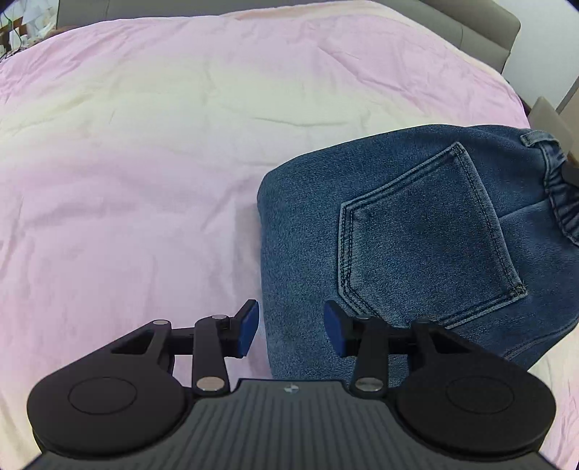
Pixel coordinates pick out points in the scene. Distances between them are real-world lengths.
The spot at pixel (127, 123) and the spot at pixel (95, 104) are 97mm apart.
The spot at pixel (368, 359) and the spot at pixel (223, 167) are 259mm apart.
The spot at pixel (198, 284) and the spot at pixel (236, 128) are 206mm apart.
